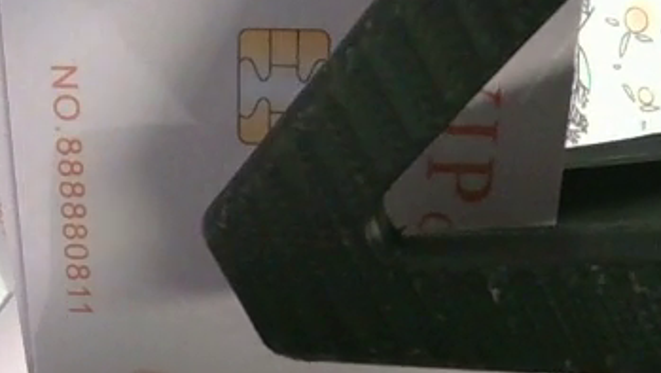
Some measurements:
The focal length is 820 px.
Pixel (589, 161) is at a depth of 89 mm.
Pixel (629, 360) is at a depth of 60 mm.
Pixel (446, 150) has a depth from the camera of 81 mm.
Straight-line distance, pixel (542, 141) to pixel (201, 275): 37 mm.
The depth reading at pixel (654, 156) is 86 mm.
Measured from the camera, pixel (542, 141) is 80 mm away.
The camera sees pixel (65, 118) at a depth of 80 mm.
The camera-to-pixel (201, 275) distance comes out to 85 mm.
